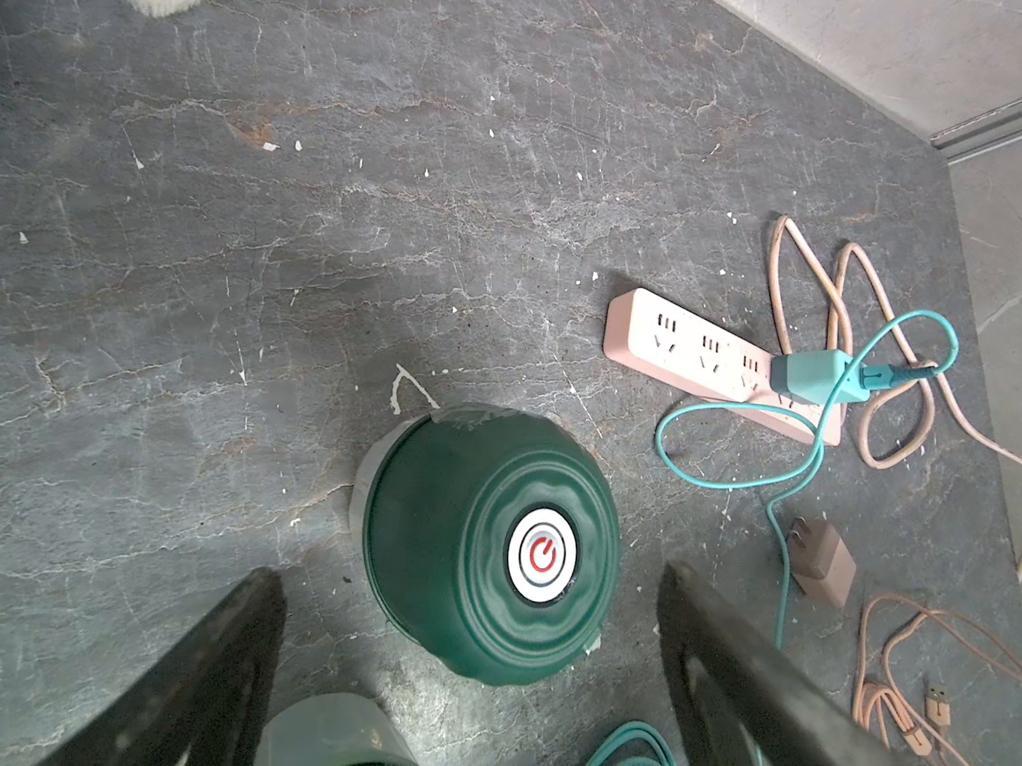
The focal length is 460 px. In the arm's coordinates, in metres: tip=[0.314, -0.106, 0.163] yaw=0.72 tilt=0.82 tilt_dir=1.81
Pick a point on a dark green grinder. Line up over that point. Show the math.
Dark green grinder: pixel (483, 517)
Where the gripper would land: (375, 538)
Offset right in the picture ~ 0.021 m
Offset up in the picture ~ 0.010 m
Picture right, in the arm's axes = (cos(yaw), sin(yaw)) = (cos(0.72), sin(0.72)) = (0.752, 0.659)
Picture up, in the arm's axes = (-sin(yaw), cos(yaw)) = (-0.659, 0.752)
Move = offset right * picture right + offset up * picture up = 0.021 * (0.752, 0.659) + 0.010 * (-0.659, 0.752) = (0.009, 0.021) m
Goal = tip + move = (0.314, -0.106) + (0.009, 0.021) = (0.323, -0.085) m
Distance to move = sqrt(0.009**2 + 0.021**2) = 0.023 m
Lined up to begin with (within 0.02 m)? 0.023 >= 0.02, so no
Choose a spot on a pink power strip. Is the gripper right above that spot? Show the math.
Pink power strip: pixel (672, 345)
Where the gripper would land: (375, 538)
Offset right in the picture ~ 0.206 m
Offset up in the picture ~ 0.091 m
Picture right, in the arm's axes = (cos(yaw), sin(yaw)) = (cos(0.72), sin(0.72)) = (0.752, 0.659)
Picture up, in the arm's axes = (-sin(yaw), cos(yaw)) = (-0.659, 0.752)
Move = offset right * picture right + offset up * picture up = 0.206 * (0.752, 0.659) + 0.091 * (-0.659, 0.752) = (0.095, 0.204) m
Goal = tip + move = (0.314, -0.106) + (0.095, 0.204) = (0.409, 0.098) m
Distance to move = sqrt(0.095**2 + 0.204**2) = 0.225 m
Lined up (within 0.02 m)? 0.225 >= 0.02, so no
